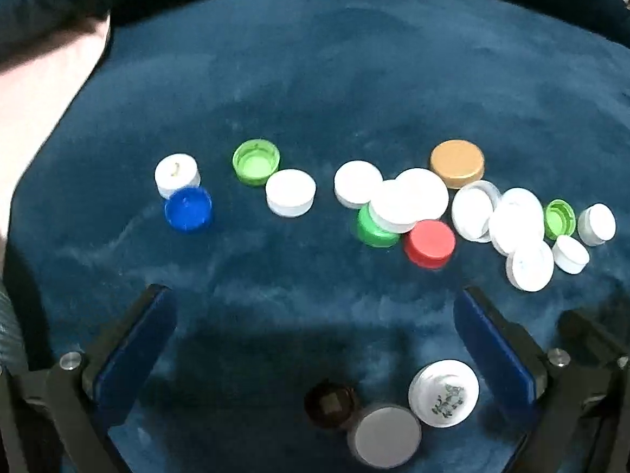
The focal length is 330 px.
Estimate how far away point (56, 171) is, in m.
0.215
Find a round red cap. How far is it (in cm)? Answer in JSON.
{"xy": [429, 244], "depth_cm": 18.4}
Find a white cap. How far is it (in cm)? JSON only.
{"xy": [357, 178], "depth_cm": 21.0}
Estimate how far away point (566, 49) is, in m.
0.376
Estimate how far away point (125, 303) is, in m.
0.169
